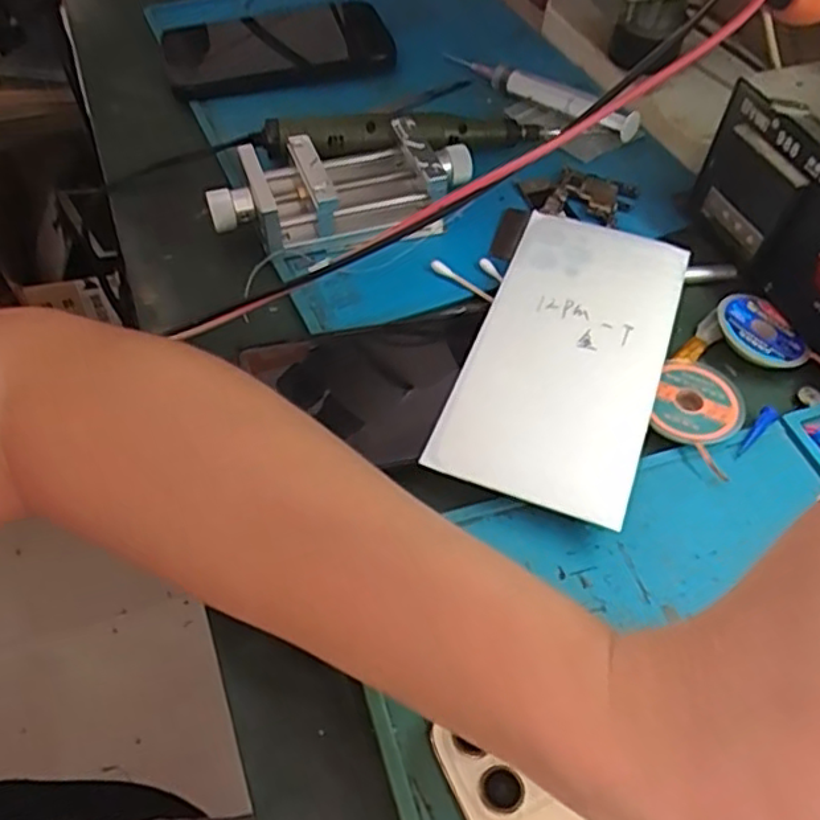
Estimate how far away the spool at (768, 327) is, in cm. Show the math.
Endpoints: (723, 298), (793, 369)
Physical size ≈ 4.7 cm
Size in pixels = √((793 - 723)² + (369 - 298)²) = 100 px
Focal length ≈ 740 px
Distance = focal length · physical size / size in pixels = 740 · 4.7 / 100 = 34.8 cm
